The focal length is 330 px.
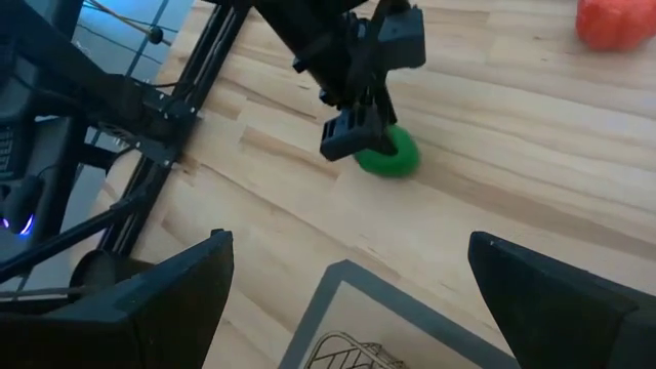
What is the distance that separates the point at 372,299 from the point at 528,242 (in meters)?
0.184

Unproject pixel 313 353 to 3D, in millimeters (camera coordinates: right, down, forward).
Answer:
(-16, 205, 411)

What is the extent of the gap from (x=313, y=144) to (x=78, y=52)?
33.1cm

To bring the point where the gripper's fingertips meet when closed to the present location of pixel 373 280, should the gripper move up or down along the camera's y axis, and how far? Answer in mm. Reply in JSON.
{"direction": "down", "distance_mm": 95}

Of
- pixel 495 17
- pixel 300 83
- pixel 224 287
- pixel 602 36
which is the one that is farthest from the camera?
pixel 300 83

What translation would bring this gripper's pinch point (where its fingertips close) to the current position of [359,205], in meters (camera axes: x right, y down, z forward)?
(0.033, 0.005, 0.331)

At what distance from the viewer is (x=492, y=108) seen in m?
0.394

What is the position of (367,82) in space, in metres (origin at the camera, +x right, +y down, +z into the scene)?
(0.040, -0.100, 0.317)

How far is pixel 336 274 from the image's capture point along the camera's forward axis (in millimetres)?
431

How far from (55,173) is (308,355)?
67.4 cm

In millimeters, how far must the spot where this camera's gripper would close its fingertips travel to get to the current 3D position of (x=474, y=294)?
304

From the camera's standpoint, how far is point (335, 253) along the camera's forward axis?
17.27 inches

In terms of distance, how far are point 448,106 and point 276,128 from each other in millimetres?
263

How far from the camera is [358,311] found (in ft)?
1.336

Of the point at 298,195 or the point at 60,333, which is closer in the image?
the point at 60,333

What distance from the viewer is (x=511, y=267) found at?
0.086 metres

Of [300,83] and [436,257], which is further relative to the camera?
[300,83]

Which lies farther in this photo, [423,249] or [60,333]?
[423,249]

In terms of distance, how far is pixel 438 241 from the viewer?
385 millimetres

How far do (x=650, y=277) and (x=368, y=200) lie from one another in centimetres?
28.2

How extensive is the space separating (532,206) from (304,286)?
0.949 ft

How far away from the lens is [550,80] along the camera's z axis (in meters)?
0.372

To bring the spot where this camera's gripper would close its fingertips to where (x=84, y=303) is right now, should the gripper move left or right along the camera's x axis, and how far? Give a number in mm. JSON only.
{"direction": "left", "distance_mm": 55}

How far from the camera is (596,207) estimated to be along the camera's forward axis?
0.327 metres

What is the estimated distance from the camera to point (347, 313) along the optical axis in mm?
412

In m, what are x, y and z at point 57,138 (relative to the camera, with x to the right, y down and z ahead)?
(-0.596, -0.109, 0.731)

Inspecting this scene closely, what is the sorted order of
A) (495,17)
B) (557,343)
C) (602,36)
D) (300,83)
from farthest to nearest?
1. (300,83)
2. (495,17)
3. (602,36)
4. (557,343)
